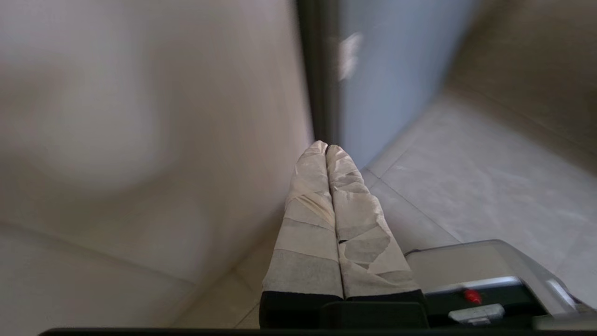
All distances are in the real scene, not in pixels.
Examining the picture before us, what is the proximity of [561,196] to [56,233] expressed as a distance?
140.6cm

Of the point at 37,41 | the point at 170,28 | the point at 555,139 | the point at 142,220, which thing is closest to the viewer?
the point at 37,41

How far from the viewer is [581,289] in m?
0.93

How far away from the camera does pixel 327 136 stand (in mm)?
860

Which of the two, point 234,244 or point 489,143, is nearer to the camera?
point 234,244

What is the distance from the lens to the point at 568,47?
1327mm

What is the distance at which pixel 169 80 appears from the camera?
1.420ft

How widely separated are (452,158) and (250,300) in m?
0.89

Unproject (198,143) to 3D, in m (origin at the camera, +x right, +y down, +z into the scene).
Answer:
(-0.175, -0.047, 0.556)

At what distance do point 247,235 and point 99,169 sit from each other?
600 millimetres

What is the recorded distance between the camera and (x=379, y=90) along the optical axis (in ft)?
2.57

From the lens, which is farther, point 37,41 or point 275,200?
point 275,200

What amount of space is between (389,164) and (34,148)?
103.6 centimetres

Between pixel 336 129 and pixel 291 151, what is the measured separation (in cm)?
14.0

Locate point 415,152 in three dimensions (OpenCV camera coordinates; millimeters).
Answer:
(460, -64, 1174)

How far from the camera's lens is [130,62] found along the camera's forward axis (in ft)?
1.24

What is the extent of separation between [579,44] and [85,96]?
182.1cm

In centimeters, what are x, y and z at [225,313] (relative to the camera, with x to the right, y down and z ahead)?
(-23.0, 47.0, 99.7)

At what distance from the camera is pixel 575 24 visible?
1377 mm

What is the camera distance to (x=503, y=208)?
3.450ft

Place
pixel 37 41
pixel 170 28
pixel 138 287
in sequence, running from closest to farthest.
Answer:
pixel 37 41 → pixel 170 28 → pixel 138 287

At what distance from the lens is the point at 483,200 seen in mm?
1069

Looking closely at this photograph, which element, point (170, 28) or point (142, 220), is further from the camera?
point (142, 220)
